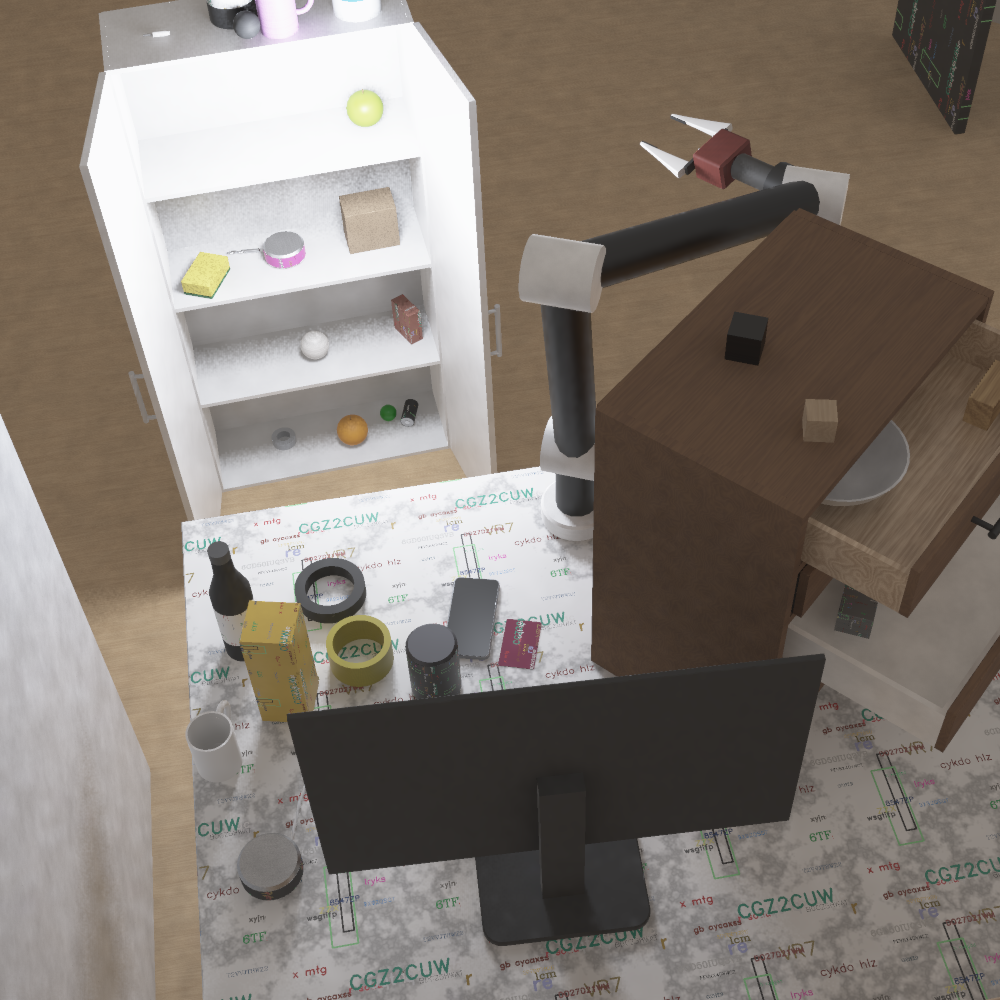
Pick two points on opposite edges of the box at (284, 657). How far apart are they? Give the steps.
Physical span ≈ 9.5 cm
Edge pixels: (246, 666), (311, 651)
Span in pixels = √((311 - 246)² + (666 - 651)²) = 67 px
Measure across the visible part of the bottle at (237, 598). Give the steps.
Physical span ≈ 5.9 cm
Edge pixels: (212, 606), (252, 594)
Span in pixels = √((252 - 212)² + (606 - 594)²) = 42 px
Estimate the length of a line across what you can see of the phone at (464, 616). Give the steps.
Physical span ≈ 7.2 cm
Edge pixels: (448, 614), (494, 621)
Span in pixels = √((494 - 448)² + (621 - 614)²) = 47 px
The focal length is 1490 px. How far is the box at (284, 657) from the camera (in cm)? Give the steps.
Depth = focal length × physical span / span in pixels = 1490 × 9.5 / 67 = 211.3 cm
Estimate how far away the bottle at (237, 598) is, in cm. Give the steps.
Depth = focal length × physical span / span in pixels = 1490 × 5.9 / 42 = 209.3 cm
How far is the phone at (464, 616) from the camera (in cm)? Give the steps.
Depth = focal length × physical span / span in pixels = 1490 × 7.2 / 47 = 228.3 cm
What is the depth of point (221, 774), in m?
2.08
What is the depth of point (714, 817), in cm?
188.4
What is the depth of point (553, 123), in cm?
429.6
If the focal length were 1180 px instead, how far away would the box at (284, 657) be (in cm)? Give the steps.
Depth = focal length × physical span / span in pixels = 1180 × 9.5 / 67 = 167.3 cm
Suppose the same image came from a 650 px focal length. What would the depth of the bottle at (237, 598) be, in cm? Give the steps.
Depth = focal length × physical span / span in pixels = 650 × 5.9 / 42 = 91.3 cm
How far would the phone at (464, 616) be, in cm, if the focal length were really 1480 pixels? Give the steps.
Depth = focal length × physical span / span in pixels = 1480 × 7.2 / 47 = 226.7 cm
